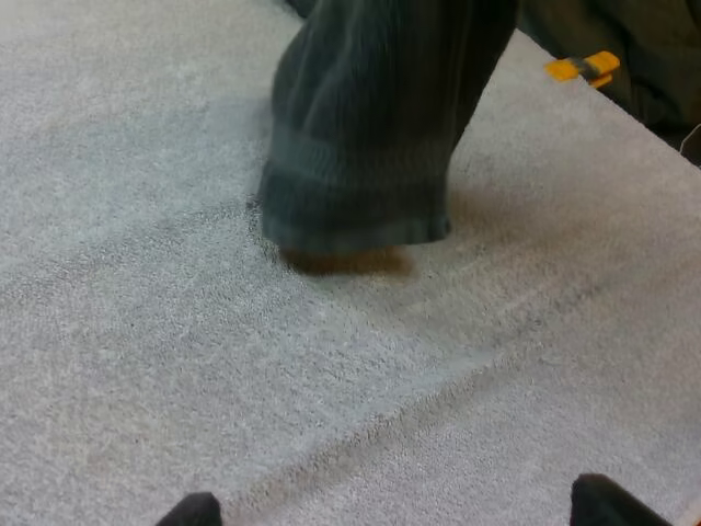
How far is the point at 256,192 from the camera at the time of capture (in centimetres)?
43.4

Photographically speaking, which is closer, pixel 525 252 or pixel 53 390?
pixel 53 390

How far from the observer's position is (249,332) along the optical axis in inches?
14.71

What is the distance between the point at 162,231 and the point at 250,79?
15.9cm

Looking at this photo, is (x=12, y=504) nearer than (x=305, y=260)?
Yes

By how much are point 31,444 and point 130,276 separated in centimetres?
10.1

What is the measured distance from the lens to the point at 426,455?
359 mm

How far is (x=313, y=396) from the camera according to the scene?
1.186ft

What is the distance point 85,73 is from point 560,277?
0.35 metres

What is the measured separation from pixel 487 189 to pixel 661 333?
0.16 meters

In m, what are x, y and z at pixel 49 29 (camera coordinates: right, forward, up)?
(-0.219, 0.469, 0.171)

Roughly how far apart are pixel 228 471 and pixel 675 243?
377 mm

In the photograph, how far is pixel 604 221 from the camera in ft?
1.67

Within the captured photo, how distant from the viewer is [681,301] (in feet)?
1.57

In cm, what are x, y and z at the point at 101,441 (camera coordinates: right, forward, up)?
(-12.5, 32.2, -8.0)

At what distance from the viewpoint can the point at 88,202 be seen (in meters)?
0.40

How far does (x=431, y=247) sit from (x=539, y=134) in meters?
0.17

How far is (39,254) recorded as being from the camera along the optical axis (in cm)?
36.6

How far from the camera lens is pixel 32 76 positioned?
43.9cm

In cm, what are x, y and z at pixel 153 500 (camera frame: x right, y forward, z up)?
(-9.7, 31.1, -10.5)

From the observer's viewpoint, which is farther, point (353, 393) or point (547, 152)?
point (547, 152)
